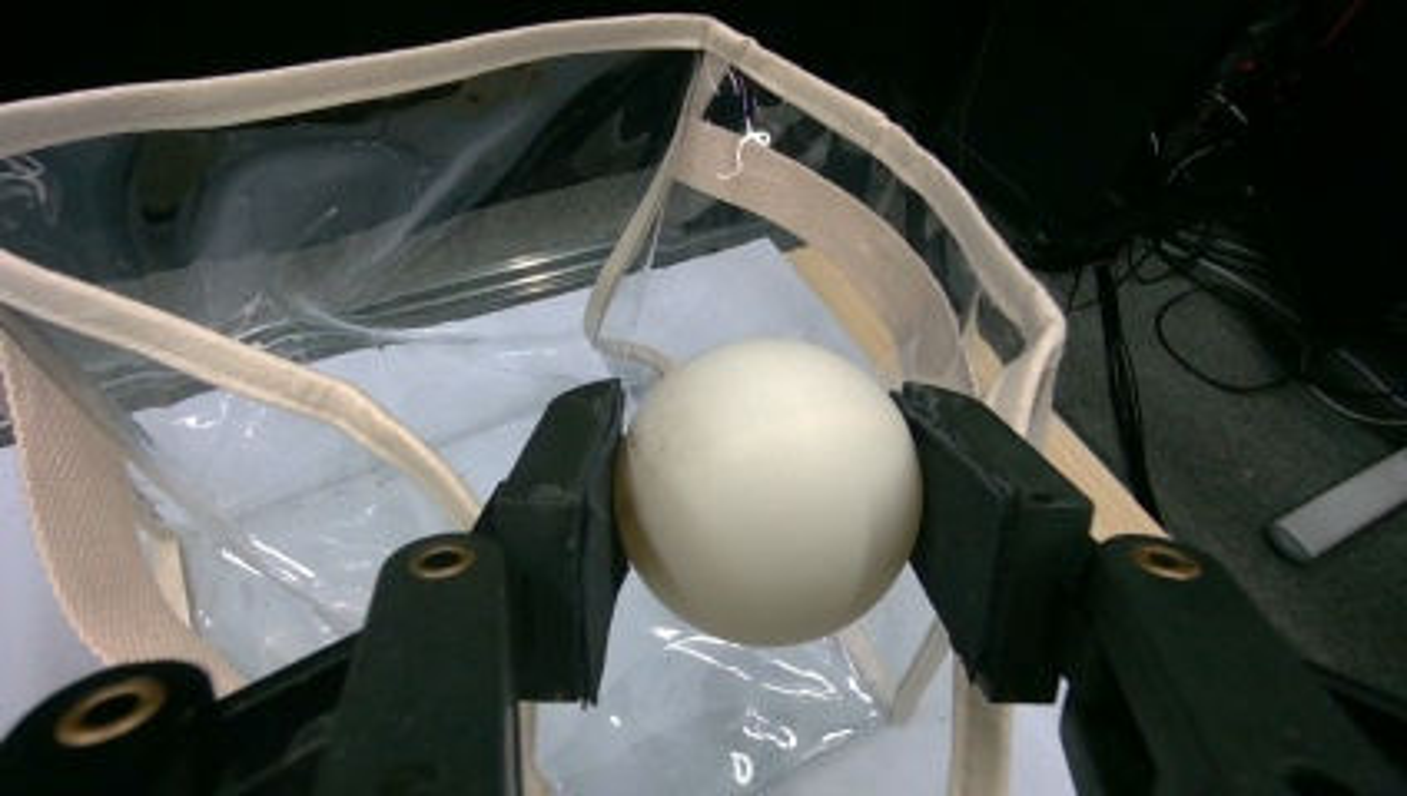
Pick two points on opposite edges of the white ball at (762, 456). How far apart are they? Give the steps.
Real size: about 3.8 cm
Endpoints: (743, 342), (793, 640)
Apparent size = sqrt((793 - 743)^2 + (640 - 342)^2) = 302 px
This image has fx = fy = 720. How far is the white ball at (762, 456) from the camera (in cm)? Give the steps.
Depth = focal length * real size / apparent size = 720 * 3.8 / 302 = 9.1 cm
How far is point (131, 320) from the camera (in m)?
0.143
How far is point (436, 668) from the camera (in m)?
0.056
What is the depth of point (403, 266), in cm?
25.9
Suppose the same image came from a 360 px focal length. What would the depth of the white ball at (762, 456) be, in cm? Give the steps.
Depth = focal length * real size / apparent size = 360 * 3.8 / 302 = 4.5 cm
